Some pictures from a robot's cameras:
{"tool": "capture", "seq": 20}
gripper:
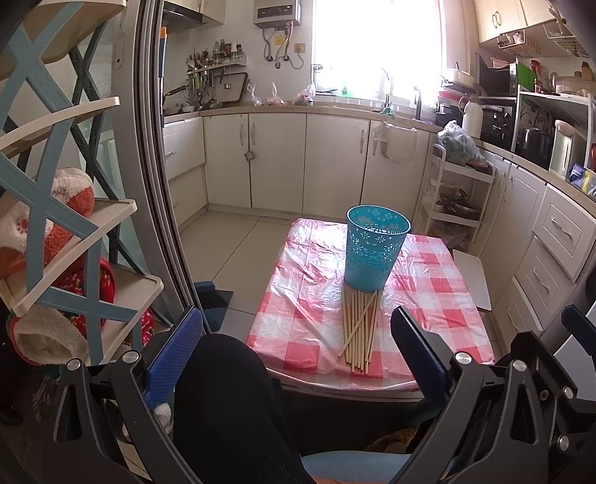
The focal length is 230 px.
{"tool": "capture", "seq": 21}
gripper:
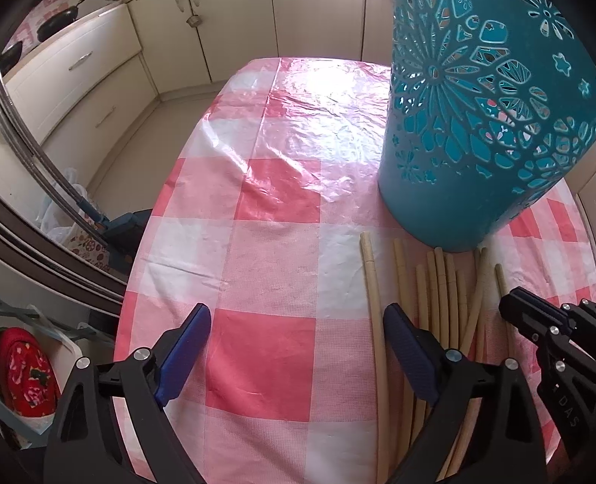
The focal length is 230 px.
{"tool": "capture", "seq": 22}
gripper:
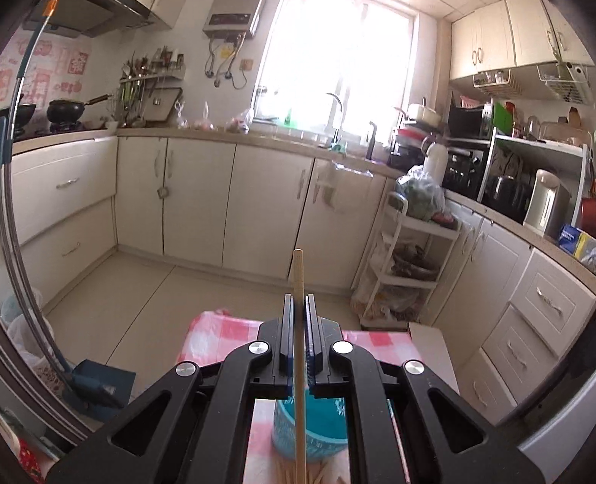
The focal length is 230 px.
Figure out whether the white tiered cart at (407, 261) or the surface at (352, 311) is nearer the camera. white tiered cart at (407, 261)
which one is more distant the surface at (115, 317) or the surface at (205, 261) surface at (205, 261)
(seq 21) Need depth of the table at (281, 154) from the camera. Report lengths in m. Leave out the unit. 0.17
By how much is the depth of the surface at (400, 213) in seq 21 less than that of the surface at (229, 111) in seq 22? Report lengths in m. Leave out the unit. 1.22
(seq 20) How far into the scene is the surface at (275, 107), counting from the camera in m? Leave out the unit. 1.23
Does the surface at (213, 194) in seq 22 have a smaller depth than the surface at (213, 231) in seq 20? Yep
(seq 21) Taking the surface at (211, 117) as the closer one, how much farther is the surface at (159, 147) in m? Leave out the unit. 0.65
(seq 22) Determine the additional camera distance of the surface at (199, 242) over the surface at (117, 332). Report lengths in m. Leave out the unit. 0.47
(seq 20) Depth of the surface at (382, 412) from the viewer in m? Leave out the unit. 0.59
